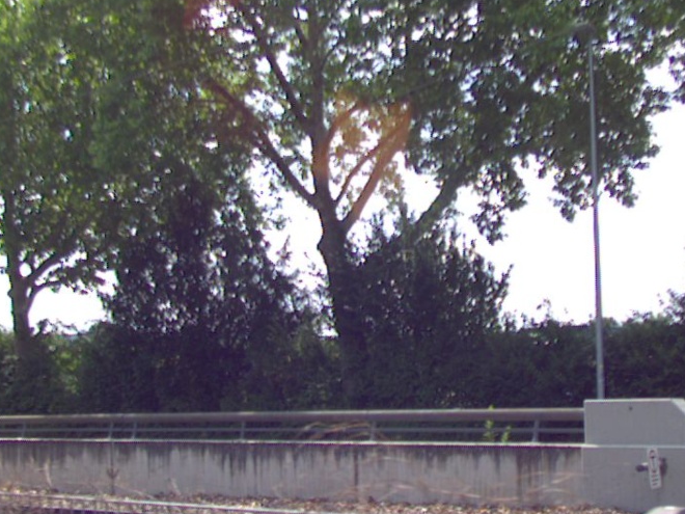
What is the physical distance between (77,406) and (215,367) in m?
6.94

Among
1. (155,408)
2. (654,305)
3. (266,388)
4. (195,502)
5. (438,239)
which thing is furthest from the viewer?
(155,408)

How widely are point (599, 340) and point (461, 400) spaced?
148 inches

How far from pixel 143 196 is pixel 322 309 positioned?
10.4 meters

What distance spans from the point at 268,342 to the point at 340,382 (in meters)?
2.61

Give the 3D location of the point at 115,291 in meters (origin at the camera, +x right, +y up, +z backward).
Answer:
(-7.89, -1.17, -36.00)

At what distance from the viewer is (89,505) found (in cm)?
1664

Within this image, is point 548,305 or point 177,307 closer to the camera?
point 548,305

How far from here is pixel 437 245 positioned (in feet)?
82.9

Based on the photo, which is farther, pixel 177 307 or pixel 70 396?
pixel 70 396

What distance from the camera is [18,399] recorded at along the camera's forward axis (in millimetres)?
35276

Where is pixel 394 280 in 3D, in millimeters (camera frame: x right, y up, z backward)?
(1238, -565, -24970)

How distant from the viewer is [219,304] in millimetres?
33296

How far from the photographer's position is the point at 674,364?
21.2 meters

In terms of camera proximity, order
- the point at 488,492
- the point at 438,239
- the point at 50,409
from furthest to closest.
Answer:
the point at 50,409 → the point at 438,239 → the point at 488,492

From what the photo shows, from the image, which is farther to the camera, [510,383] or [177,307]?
[177,307]

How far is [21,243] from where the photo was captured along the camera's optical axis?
109ft

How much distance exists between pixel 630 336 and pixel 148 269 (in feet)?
50.4

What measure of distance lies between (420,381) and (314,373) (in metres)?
4.07

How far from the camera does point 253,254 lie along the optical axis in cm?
3208

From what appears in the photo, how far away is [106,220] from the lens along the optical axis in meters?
30.0

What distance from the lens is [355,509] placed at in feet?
43.9

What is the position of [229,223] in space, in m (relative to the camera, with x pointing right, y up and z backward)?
(-3.60, 1.01, -33.52)
